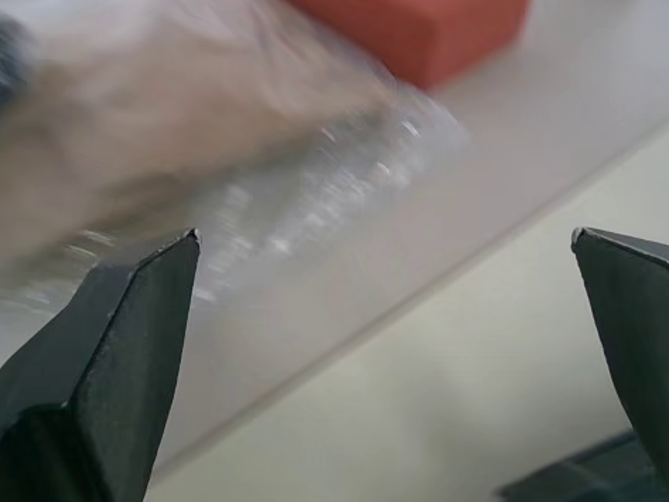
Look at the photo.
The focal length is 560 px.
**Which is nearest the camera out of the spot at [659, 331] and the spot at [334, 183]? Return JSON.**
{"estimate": "spot at [659, 331]"}

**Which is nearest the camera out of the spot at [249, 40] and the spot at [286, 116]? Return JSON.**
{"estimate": "spot at [286, 116]"}

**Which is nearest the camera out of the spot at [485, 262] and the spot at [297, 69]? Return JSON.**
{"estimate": "spot at [485, 262]"}

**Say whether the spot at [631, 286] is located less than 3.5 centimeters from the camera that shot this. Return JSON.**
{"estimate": false}

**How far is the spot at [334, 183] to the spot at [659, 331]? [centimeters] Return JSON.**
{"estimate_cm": 17.4}

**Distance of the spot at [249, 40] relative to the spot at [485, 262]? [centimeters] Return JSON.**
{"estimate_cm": 16.7}

